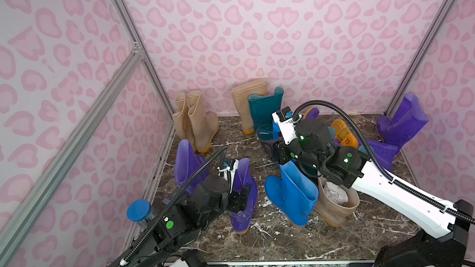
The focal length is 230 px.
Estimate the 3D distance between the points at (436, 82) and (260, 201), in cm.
87.5
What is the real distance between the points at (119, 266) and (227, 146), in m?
0.732
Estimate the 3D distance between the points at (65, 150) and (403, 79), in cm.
132.1
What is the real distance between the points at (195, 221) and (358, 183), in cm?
35.7
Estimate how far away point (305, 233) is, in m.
0.842
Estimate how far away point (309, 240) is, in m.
0.826
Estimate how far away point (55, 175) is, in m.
0.560
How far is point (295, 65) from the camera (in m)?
1.044
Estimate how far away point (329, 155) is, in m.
0.512
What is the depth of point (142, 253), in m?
0.432
